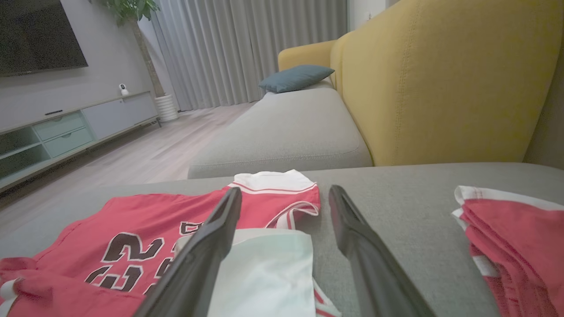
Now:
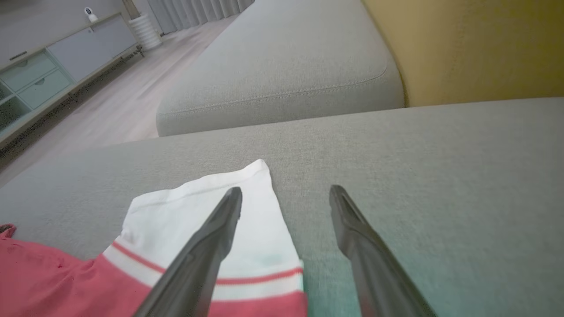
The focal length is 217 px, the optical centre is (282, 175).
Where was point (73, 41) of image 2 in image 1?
[105, 107]
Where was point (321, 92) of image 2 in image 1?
[316, 157]
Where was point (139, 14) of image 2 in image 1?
[164, 94]
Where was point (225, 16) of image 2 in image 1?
[236, 103]
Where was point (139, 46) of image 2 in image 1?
[158, 118]
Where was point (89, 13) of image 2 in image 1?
[122, 88]
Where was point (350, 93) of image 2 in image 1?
[335, 160]
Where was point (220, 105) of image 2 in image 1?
[243, 162]
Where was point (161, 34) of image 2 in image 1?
[178, 111]
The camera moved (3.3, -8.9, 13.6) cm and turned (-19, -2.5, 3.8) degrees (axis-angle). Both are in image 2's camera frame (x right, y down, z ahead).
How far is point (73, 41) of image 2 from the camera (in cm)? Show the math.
Same point in image 1: (105, 107)
Lens distortion: too large to triangulate
Depth ≈ 183.4 cm
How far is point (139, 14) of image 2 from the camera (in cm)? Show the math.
Same point in image 1: (164, 94)
Lens distortion: too large to triangulate
Depth ≈ 267.5 cm
